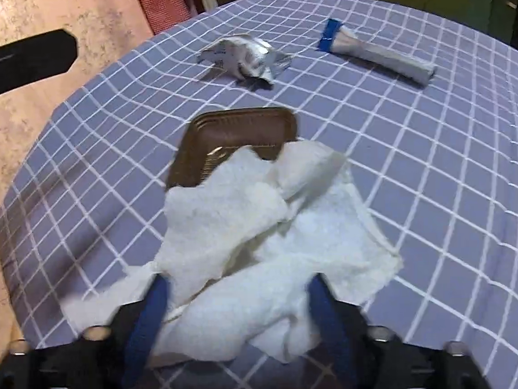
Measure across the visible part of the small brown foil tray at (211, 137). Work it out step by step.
Actual size ~ 7.7 cm
Edge pixels: (175, 157), (295, 118)
Apparent size = sqrt((295 - 175)**2 + (157 - 118)**2) = 126 px
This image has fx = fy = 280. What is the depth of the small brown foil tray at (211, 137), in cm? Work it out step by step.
Distance = focal length * actual size / apparent size = 280 * 7.7 / 126 = 17.1 cm
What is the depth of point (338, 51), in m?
0.237
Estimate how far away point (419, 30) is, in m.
0.247
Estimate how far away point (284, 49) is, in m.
0.265
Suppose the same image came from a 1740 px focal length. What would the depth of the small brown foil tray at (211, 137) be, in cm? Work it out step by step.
Distance = focal length * actual size / apparent size = 1740 * 7.7 / 126 = 106.3 cm
